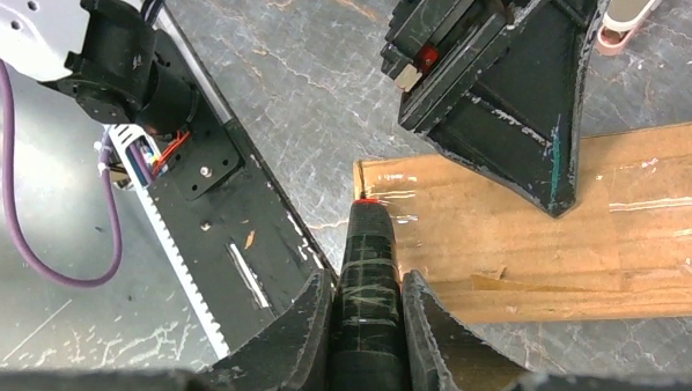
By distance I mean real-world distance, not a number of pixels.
**Question:** What is the direct line distance between pixel (369, 169) and pixel (297, 35)? No need to be exact.
**Answer:** Around 32 centimeters, point to point.

**Question:** Along the viewing direction, how far away is pixel (378, 324)? No need to be exact.
**Answer:** Looks like 10 centimeters.

**Question:** how far apart pixel (140, 160) and pixel (117, 224)
No need to be exact.
**Answer:** approx 7 centimeters

**Question:** I'd like to know which is nearer the camera: pixel (369, 169) or pixel (140, 160).
**Answer:** Pretty sure it's pixel (369, 169).

**Question:** Pixel (19, 132) is how far from the camera? No need to be exact.
**Answer:** Estimated at 62 centimeters.

**Question:** What is the depth value of pixel (638, 29)? No need to be exact.
**Answer:** 39 centimeters, roughly.

**Question:** So how far away from us is pixel (297, 35) in this picture? No need to be exact.
**Answer:** About 51 centimeters.

**Question:** Work out how far pixel (378, 324) is from pixel (638, 29). No need to be exact.
**Answer:** About 41 centimeters, straight-line.

